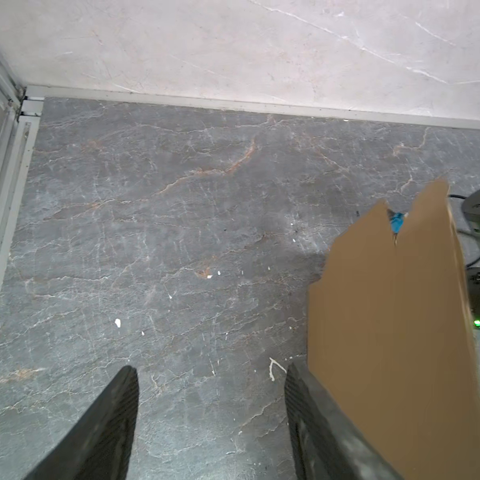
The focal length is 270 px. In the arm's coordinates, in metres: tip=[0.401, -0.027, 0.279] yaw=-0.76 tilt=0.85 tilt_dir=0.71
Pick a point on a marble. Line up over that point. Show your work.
Marble: pixel (185, 212)
Spot straight below the gripper: (188, 353)
Error right in the image: about -0.007 m
Error up in the image: about 0.179 m
Image right, in the arm's axes = (cos(yaw), sin(yaw)) = (cos(-0.76), sin(-0.76)) = (0.725, -0.689)
Image up, in the arm's axes = (-sin(yaw), cos(yaw)) = (0.689, 0.725)
Move = error right * image right + error up * image up = -0.007 * (0.725, -0.689) + 0.179 * (0.689, 0.725) = (0.118, 0.135) m
Goal = tip + move = (0.401, -0.027) + (0.118, 0.135) = (0.519, 0.108) m
Distance to move = sqrt(0.118^2 + 0.135^2) = 0.179 m
Lined up to begin with (within 0.02 m)? 0.179 >= 0.02, so no
